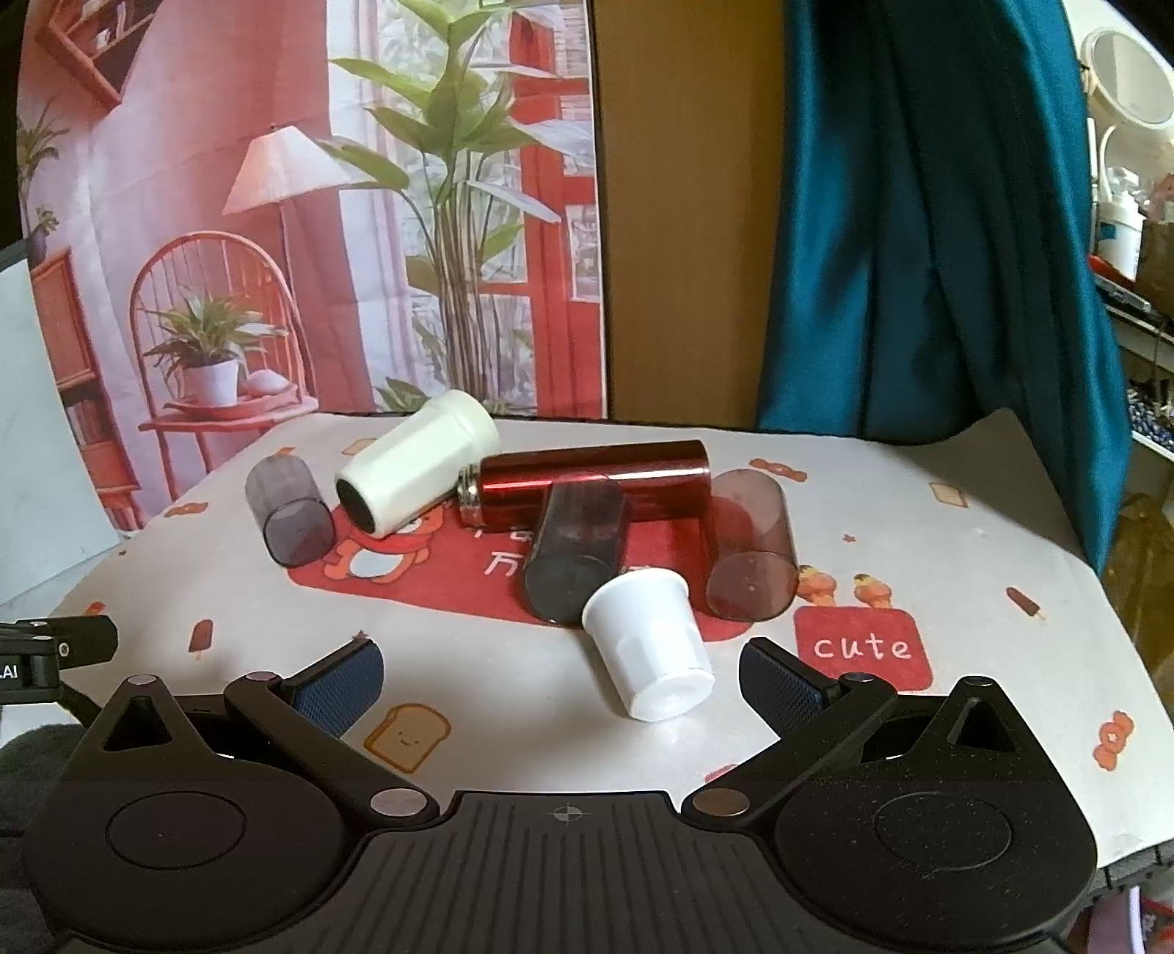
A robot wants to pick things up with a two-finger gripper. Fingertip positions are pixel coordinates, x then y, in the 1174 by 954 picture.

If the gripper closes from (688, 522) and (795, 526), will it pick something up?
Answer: Yes

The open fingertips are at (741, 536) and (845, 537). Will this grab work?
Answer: No

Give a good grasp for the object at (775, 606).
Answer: [[689, 540], [798, 545]]

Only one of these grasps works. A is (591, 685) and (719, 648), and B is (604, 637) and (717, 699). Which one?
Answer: A

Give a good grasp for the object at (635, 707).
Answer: [[585, 663], [712, 636]]

